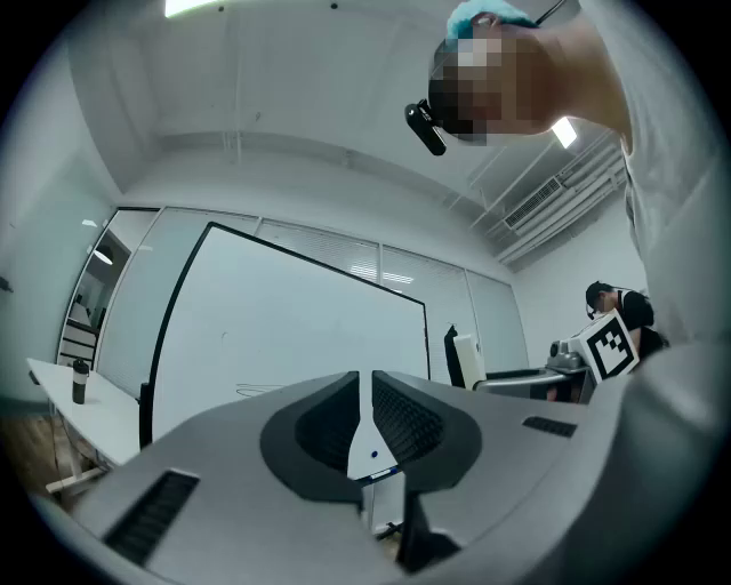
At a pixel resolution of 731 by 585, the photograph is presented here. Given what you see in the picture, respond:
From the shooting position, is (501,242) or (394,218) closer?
(394,218)

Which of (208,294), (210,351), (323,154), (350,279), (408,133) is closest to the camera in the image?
(210,351)

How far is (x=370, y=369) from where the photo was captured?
70.0cm

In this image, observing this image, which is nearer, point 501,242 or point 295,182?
point 295,182

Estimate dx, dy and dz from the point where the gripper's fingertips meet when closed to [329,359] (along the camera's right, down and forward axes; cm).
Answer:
(-14.2, 20.0, 49.9)

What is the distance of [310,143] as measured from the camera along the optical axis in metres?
1.580

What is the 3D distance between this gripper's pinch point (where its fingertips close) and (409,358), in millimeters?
839

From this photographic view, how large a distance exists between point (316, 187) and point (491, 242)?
9.247 ft

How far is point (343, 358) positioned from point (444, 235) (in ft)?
6.501

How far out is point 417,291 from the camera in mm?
1545

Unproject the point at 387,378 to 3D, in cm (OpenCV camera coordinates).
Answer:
(1.3, 5.3, 9.7)

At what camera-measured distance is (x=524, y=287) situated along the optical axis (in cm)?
226.5

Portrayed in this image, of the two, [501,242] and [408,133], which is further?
[501,242]

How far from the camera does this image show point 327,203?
1.574 m

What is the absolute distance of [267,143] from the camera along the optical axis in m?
1.485

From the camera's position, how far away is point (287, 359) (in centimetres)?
51.9

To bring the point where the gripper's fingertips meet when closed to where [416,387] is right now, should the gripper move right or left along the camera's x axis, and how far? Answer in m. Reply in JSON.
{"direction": "right", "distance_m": 0.019}

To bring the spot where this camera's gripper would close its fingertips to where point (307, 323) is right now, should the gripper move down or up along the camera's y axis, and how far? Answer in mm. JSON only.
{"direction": "down", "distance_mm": 66}

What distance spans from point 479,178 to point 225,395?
300.0 centimetres

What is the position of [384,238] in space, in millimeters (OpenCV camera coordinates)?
(182, -517, 1633)

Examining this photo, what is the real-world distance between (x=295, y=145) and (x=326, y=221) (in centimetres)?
115.3

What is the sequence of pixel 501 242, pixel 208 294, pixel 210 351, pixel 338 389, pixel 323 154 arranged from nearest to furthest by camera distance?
pixel 338 389 → pixel 210 351 → pixel 208 294 → pixel 323 154 → pixel 501 242

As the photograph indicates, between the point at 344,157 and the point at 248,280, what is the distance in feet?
6.727

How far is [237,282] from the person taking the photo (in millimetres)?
493

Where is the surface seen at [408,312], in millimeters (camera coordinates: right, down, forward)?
(247, 123, 977)

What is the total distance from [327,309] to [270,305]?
0.712 ft

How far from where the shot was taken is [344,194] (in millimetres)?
1693
